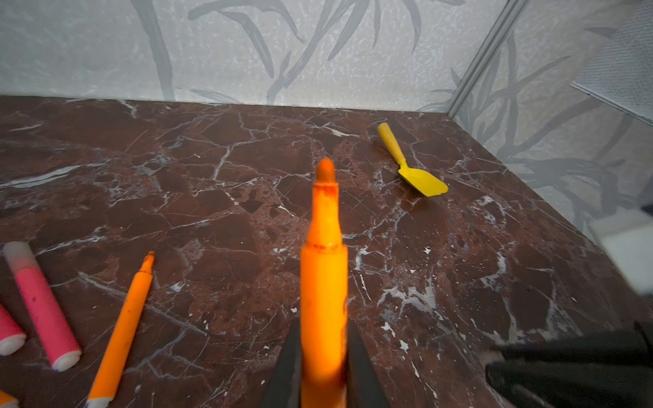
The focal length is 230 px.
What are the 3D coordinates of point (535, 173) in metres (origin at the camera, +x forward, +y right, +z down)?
(0.602, 0.553, -0.072)

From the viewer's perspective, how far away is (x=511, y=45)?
0.62 m

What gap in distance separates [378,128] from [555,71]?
45.5 centimetres

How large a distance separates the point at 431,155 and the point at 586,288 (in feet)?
1.11

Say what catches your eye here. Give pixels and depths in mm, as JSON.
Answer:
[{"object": "orange pen", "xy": [323, 282], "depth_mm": 67}]

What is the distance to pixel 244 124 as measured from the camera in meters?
0.44

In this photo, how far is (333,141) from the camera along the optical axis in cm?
47.8

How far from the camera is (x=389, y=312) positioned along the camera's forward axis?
0.895 feet

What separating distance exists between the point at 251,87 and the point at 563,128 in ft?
2.42

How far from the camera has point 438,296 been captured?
0.30 metres

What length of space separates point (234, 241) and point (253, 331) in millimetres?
102

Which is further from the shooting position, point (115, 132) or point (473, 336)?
point (115, 132)

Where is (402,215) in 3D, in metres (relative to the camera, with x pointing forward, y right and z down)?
(0.385, 0.128, 0.020)

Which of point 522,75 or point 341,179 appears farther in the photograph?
point 522,75

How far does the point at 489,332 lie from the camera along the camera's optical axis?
0.29 meters

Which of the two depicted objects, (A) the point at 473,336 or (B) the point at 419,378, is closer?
(B) the point at 419,378

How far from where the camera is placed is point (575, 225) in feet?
1.78

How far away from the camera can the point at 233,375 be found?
0.666 ft
